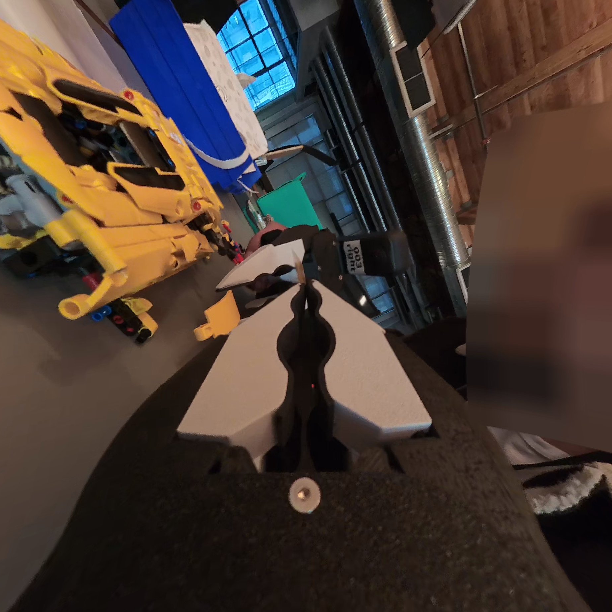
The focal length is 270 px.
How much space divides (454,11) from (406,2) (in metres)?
0.14

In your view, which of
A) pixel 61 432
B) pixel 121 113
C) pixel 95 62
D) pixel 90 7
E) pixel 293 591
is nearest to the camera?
pixel 293 591

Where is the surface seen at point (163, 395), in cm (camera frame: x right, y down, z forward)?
(-3.9, 2.5, 7.3)

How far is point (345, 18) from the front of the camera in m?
4.27

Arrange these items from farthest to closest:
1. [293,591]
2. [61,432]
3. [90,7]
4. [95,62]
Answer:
[90,7], [95,62], [61,432], [293,591]

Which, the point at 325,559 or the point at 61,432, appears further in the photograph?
the point at 61,432

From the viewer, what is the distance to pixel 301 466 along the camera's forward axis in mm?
244

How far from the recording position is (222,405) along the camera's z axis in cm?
7.1

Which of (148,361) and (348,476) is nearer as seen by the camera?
(348,476)

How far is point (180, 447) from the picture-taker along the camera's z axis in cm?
6.1

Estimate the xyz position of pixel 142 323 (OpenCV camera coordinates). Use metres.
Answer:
(-0.095, 0.011, 0.158)

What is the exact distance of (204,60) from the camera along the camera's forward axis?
0.52 metres

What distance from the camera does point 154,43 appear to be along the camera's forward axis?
43.7cm

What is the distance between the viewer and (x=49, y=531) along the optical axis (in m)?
0.08

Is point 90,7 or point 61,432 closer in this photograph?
point 61,432

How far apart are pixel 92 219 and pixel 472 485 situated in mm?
138

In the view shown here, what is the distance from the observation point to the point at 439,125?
135.63 inches

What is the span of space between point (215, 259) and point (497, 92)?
344.5cm

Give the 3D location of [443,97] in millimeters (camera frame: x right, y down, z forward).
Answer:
(1884, -2838, 3663)

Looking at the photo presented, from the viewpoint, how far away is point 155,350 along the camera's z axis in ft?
0.55

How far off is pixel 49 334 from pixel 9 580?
0.08m

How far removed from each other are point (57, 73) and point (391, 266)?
0.24 m
